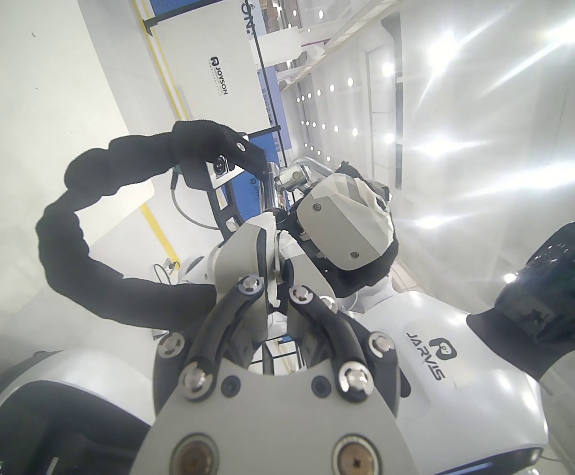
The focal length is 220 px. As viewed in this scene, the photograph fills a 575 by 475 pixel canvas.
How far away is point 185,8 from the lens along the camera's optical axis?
2.025m

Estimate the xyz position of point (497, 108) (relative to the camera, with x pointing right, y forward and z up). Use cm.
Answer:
(357.2, 318.2, 210.4)

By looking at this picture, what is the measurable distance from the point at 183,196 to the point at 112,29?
56.49 inches

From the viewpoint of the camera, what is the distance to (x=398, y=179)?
220.72 inches

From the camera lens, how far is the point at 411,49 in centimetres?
411.3

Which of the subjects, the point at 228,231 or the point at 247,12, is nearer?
the point at 228,231

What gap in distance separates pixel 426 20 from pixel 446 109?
1.704 metres

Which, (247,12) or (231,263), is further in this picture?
(247,12)

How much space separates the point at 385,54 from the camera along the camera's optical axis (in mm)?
4658

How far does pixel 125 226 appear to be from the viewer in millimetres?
1286

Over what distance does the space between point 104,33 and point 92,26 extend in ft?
0.398

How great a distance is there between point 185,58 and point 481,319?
3142 mm

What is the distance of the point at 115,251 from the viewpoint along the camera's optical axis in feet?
3.817

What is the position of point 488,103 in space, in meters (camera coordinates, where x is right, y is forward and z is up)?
(3.512, 3.275, 2.243)

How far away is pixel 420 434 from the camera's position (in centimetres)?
25.4

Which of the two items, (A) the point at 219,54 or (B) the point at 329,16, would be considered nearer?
(A) the point at 219,54

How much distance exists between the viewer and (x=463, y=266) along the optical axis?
14.842 feet

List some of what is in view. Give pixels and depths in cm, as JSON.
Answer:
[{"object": "lock", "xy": [294, 173], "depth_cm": 14.8}]
